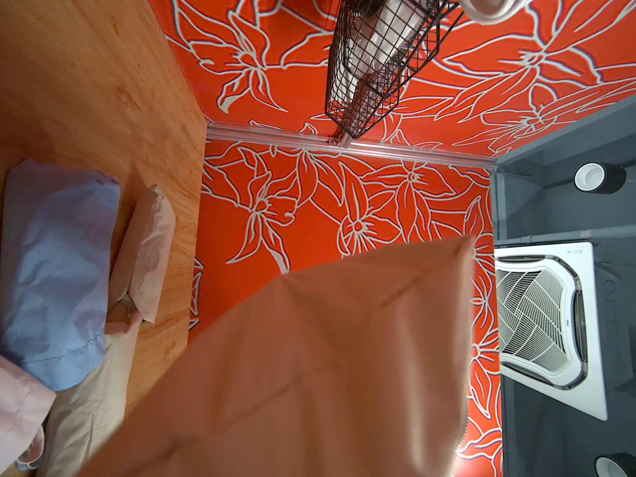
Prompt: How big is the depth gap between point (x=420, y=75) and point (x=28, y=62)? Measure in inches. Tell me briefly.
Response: by 13.7 inches

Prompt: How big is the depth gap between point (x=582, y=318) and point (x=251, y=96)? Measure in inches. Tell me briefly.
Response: by 37.8 inches

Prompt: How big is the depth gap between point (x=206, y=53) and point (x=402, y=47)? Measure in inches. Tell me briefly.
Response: by 9.2 inches

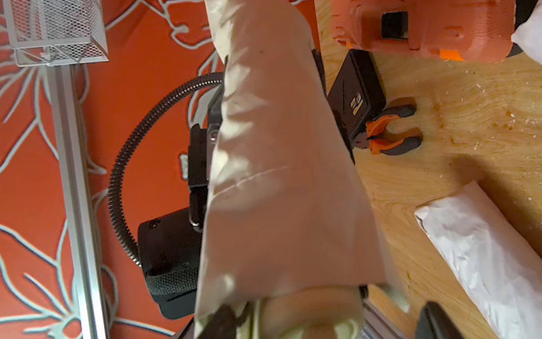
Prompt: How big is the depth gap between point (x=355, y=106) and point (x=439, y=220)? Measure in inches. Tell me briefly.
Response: by 7.4 inches

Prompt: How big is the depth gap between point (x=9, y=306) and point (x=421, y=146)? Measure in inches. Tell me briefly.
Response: by 9.9 inches

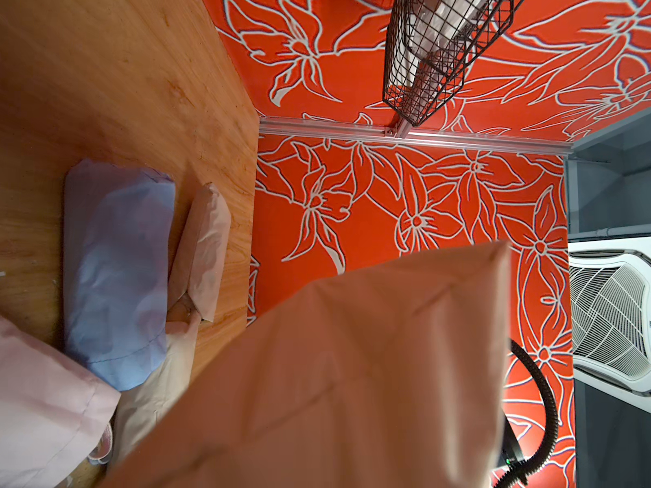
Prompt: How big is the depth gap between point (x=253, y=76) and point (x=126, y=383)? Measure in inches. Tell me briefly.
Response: by 15.0 inches

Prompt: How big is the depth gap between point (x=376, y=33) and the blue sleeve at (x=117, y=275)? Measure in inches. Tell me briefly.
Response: by 9.8 inches

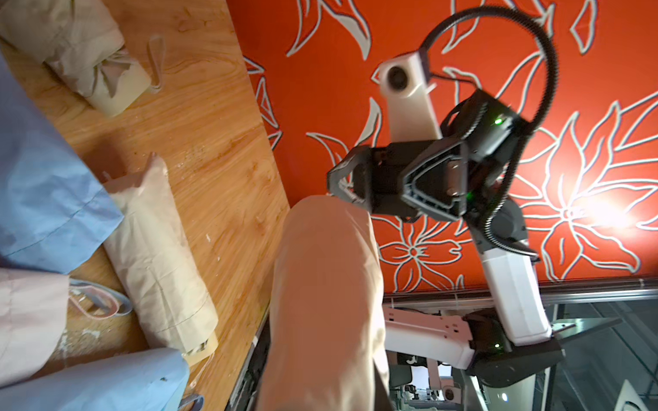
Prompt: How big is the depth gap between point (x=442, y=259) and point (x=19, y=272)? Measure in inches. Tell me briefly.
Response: by 24.8 inches

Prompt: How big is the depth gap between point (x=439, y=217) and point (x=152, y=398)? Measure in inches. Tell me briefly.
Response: by 2.5 inches

